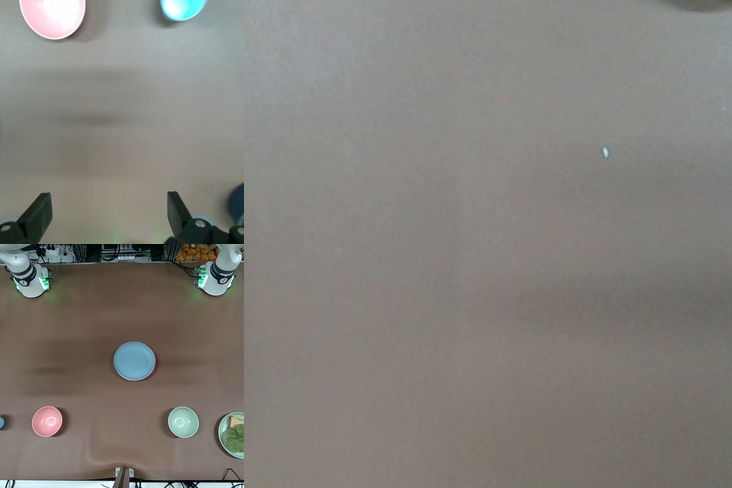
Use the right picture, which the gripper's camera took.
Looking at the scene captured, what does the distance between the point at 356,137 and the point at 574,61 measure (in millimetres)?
176

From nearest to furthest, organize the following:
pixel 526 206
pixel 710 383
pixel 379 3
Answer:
pixel 379 3 → pixel 526 206 → pixel 710 383

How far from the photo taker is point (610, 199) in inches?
23.39

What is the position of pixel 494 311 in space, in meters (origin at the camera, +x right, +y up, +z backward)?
(0.005, -0.056, -0.607)

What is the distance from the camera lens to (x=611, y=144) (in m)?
0.585

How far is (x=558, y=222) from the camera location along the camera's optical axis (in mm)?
595

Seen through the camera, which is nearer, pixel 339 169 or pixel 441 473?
pixel 339 169

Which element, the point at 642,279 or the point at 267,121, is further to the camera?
the point at 642,279

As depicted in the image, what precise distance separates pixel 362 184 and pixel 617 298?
227 millimetres

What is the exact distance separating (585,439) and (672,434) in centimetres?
7.4

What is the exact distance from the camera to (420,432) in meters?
0.625

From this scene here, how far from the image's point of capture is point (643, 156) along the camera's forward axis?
58.8cm

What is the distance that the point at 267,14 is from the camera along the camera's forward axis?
0.549 meters

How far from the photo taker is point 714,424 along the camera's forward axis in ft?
2.094

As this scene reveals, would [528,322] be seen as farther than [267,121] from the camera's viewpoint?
Yes

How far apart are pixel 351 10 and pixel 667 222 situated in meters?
0.296

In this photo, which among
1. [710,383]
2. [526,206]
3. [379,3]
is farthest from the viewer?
[710,383]

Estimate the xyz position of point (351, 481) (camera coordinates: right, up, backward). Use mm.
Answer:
(-121, -210, -631)

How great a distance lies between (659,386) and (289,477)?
1.078 ft

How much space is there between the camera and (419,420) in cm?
62.3

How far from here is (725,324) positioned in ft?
2.036

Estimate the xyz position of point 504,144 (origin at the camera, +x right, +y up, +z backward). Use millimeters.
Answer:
(12, 77, -580)

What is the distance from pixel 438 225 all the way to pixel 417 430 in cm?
18.0
